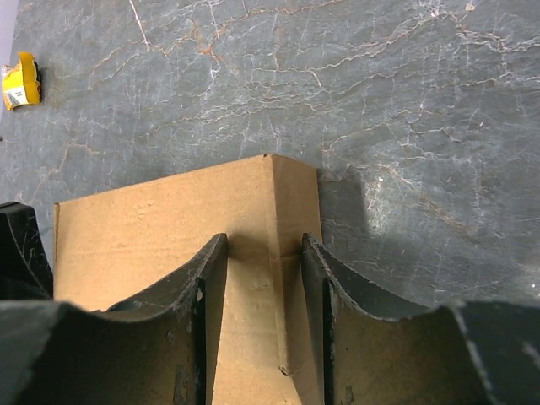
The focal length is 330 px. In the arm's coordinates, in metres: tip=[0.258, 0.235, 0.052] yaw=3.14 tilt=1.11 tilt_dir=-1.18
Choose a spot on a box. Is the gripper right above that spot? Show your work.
Box: at (121, 238)
Spot straight below the gripper: (263, 243)
Gap right in the picture ~ -0.092 m
Gap up in the picture ~ 0.002 m
Picture right, in the arm's axes = (cos(yaw), sin(yaw)) = (cos(3.14), sin(3.14)) = (-1.000, 0.002)
Picture up, in the arm's axes = (-sin(yaw), cos(yaw)) = (-0.002, -1.000)
Move = gap right * picture right + gap up * picture up = -0.092 * (-1.000, 0.002) + 0.002 * (-0.002, -1.000) = (0.092, -0.002) m
New position = tip + move = (0.258, 0.235) + (0.092, -0.002) = (0.350, 0.233) m
Distance to move = sqrt(0.092**2 + (-0.002)**2) = 0.092 m
Lined up (within 0.02 m)? 0.092 >= 0.02, so no
